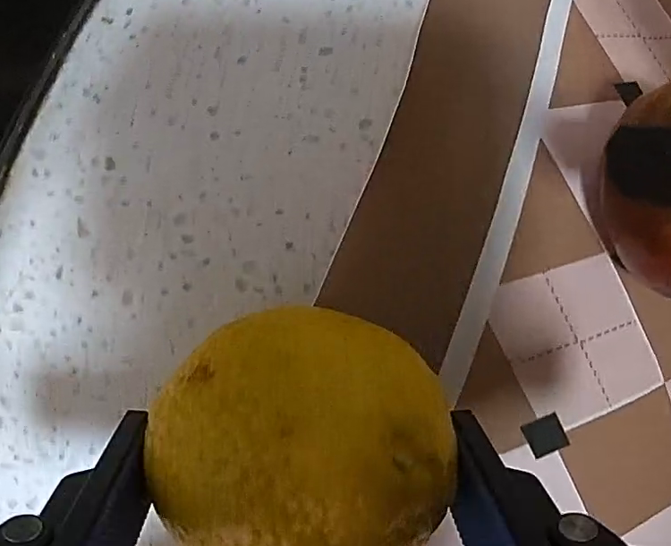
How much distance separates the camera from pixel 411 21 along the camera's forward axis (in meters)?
0.156

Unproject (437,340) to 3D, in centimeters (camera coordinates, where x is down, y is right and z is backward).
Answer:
(1.9, 2.8, -15.0)

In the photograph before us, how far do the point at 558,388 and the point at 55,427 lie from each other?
14.7cm

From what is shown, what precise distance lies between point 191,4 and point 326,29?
40 mm

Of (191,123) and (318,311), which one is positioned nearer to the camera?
(318,311)

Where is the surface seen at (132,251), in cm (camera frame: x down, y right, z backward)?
(-0.6, -5.3, -13.6)

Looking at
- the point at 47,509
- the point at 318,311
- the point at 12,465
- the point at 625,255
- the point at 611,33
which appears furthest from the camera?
the point at 611,33

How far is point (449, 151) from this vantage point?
15.5cm

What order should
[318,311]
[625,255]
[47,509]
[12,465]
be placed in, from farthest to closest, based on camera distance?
[625,255], [12,465], [318,311], [47,509]

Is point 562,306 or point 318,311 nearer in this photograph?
point 318,311

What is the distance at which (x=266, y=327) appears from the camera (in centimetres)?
9.4

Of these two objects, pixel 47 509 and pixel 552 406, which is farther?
pixel 552 406

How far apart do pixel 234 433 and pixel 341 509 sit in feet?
0.068

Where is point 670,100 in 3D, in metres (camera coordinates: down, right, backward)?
(-0.049, 0.098, -0.132)

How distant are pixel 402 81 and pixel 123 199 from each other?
86 millimetres

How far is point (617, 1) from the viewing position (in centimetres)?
17.5

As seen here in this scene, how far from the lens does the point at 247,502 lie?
0.080 metres

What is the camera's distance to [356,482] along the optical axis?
0.081 m

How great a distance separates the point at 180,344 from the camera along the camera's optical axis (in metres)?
0.137

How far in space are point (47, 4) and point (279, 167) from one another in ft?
0.283

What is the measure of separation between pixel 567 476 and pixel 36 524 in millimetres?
152

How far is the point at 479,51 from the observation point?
160 millimetres

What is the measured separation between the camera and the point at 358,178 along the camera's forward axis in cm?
14.9
